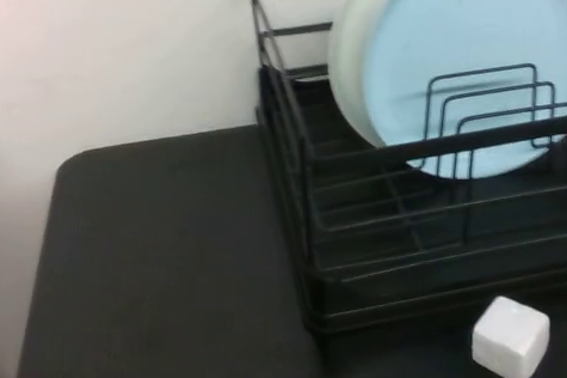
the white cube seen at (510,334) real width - 4.7 cm
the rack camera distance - 52.5 cm
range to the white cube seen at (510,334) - 44.0 cm
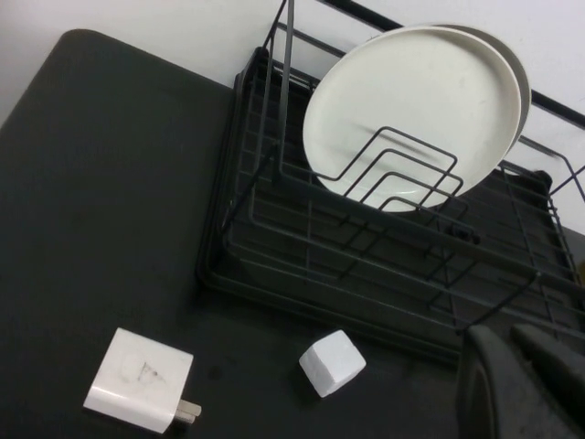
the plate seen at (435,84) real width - 20.3 cm
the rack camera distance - 51.6 cm
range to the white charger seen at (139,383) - 35.1 cm
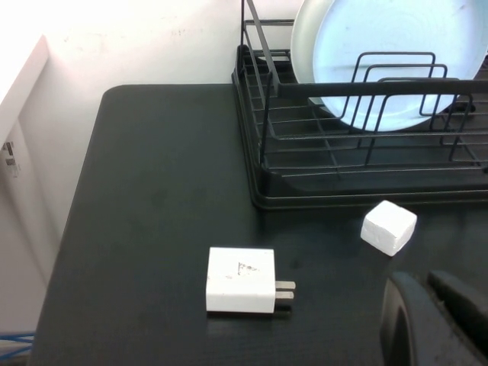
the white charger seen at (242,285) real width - 7.0 cm
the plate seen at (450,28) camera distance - 53.0 cm
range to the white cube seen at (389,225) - 41.8 cm
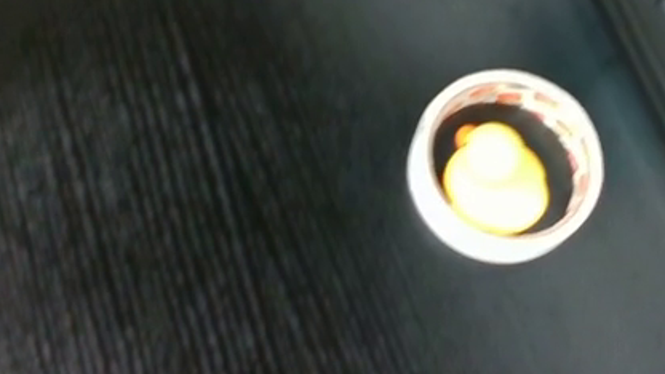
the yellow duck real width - 5.1 cm
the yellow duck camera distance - 44.6 cm
